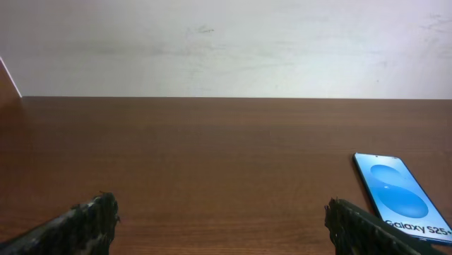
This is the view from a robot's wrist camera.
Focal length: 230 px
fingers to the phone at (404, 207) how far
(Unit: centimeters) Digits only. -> 31.8
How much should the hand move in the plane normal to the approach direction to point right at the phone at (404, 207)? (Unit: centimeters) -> 23.4 to the right, 15.3 down
